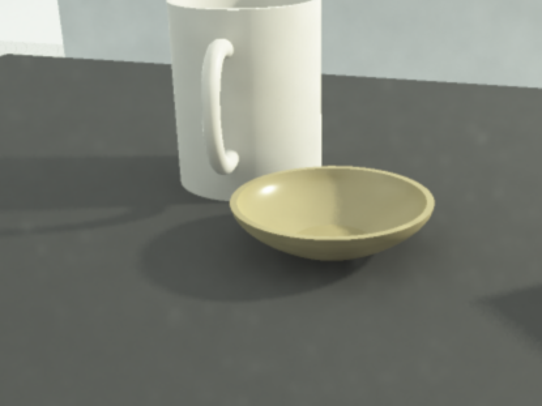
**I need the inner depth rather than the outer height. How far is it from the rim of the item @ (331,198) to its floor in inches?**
1 inch.

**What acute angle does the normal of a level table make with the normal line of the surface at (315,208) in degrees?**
31 degrees.

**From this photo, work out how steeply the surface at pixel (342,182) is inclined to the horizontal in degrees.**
52 degrees.

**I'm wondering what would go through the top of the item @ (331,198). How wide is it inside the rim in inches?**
4 inches.

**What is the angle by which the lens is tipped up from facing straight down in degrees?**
69 degrees.

